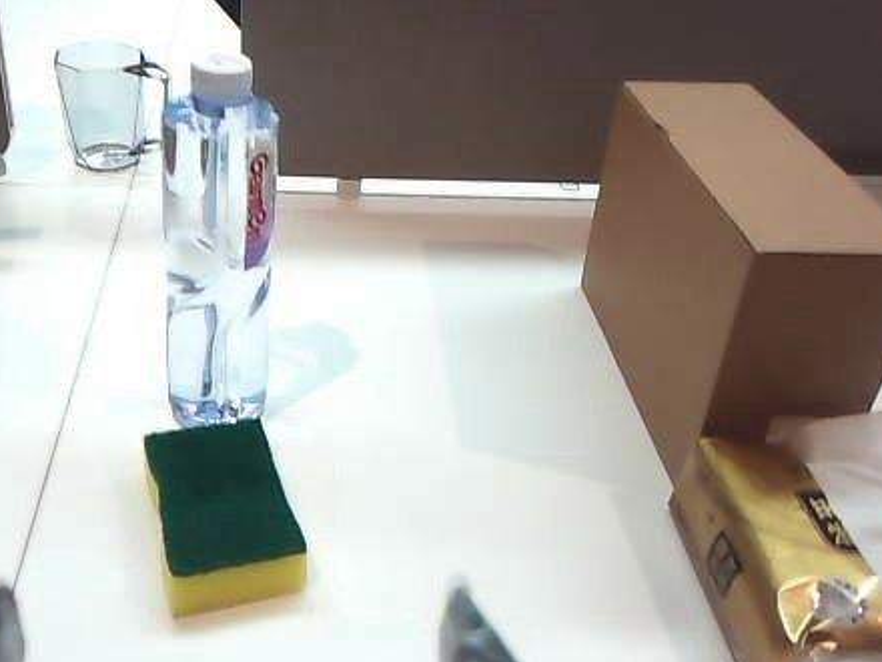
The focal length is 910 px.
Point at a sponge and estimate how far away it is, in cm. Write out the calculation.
Pixel: (225, 516)
Opposite edges: (214, 426), (242, 605)
Span in pixels = sqrt((242 - 214)**2 + (605 - 426)**2) = 181 px
True span ~ 10.2 cm
Depth = focal length * true span / span in pixels = 910 * 10.2 / 181 = 51.3 cm
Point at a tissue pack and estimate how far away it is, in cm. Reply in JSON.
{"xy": [810, 596], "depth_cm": 41.0}
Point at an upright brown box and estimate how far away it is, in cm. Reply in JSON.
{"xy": [742, 267], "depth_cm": 46.0}
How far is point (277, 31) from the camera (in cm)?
75.2
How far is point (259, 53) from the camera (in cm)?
76.2
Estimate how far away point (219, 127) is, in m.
0.464
